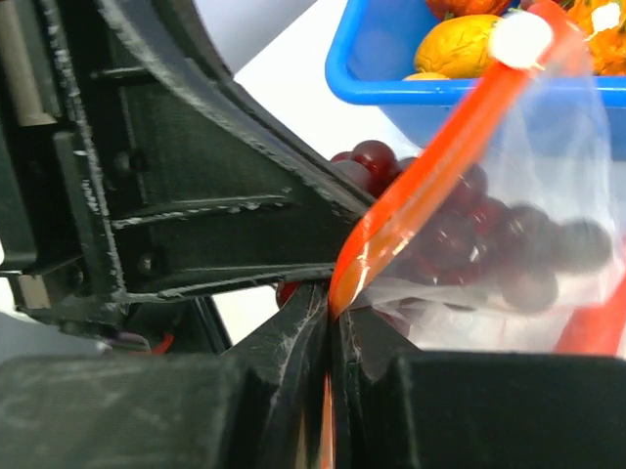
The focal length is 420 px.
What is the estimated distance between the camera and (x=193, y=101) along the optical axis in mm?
111

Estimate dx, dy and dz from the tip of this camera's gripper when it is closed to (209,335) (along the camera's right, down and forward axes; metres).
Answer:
(-0.110, 0.085, 0.284)

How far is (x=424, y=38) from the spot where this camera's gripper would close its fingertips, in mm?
326

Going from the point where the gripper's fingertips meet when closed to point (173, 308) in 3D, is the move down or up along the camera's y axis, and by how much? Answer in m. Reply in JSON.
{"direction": "down", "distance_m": 0.058}

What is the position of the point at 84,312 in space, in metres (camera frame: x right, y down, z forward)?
(-0.185, 0.063, 0.351)

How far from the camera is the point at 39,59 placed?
0.342 ft

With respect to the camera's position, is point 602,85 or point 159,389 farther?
point 602,85

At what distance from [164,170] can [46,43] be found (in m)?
0.04

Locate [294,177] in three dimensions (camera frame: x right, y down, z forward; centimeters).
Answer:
(-0.5, -1.6, 12.1)

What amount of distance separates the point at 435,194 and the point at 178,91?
73 millimetres

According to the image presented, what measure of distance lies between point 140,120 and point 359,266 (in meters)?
0.07

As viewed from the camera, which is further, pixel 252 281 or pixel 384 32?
pixel 384 32

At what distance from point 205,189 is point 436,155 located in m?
0.07

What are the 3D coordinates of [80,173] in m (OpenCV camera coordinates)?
(-0.060, -0.016, 0.112)

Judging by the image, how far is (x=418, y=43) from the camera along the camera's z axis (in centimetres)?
41.3

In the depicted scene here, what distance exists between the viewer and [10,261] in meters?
0.11

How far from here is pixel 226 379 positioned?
3.9cm

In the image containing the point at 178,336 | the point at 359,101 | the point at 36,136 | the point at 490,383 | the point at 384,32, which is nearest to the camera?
the point at 490,383

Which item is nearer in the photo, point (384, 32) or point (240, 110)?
point (240, 110)

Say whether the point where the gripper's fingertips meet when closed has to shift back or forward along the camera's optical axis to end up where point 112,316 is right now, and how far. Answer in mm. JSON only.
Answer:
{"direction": "forward", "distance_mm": 212}

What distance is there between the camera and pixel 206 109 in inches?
4.43

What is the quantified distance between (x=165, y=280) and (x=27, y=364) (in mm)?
96

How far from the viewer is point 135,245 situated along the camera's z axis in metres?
0.12

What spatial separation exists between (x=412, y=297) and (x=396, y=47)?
319 mm

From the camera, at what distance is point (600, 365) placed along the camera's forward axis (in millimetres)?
32

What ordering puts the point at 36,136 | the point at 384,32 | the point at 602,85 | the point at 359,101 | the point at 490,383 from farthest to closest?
the point at 384,32 > the point at 359,101 > the point at 602,85 > the point at 36,136 > the point at 490,383

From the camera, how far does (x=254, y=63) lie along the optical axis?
569 millimetres
